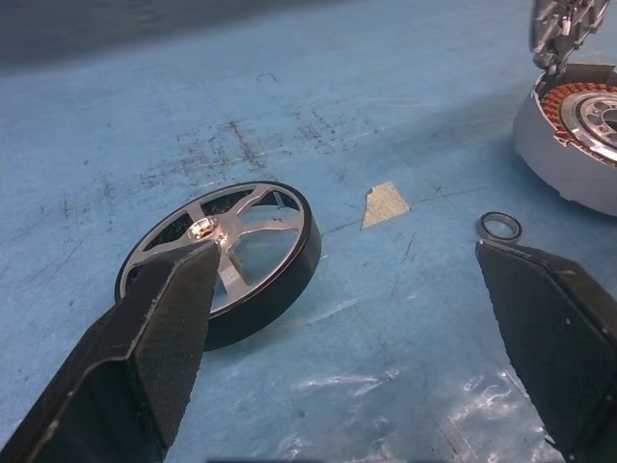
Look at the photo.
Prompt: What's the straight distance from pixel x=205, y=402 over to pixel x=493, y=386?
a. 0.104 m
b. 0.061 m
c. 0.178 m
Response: a

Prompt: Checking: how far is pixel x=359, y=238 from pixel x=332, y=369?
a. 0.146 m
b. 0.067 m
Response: b

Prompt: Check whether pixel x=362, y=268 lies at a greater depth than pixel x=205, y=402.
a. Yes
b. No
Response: a

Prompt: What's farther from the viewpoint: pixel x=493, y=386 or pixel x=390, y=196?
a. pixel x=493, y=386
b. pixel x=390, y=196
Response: b

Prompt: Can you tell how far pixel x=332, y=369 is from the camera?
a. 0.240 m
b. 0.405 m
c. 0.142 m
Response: c

